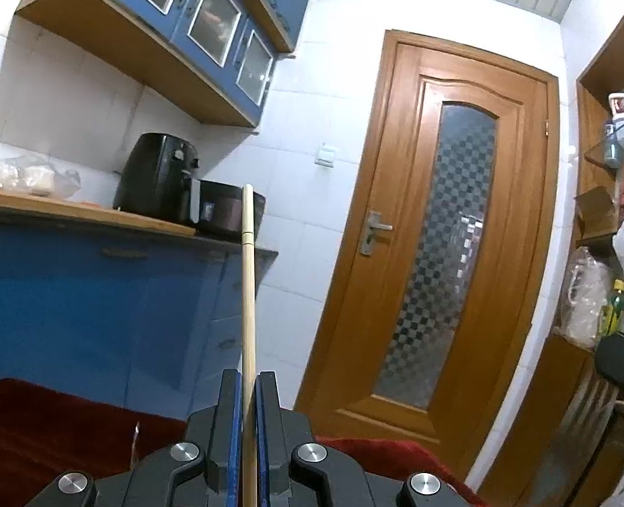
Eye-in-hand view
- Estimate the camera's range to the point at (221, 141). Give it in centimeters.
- ~161.9 cm
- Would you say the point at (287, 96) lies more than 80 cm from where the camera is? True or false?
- true
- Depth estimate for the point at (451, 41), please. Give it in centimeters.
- ~142.1 cm
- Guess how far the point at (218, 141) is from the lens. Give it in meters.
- ~1.624 m
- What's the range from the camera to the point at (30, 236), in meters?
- ~0.445 m
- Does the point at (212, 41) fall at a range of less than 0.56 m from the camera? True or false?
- false
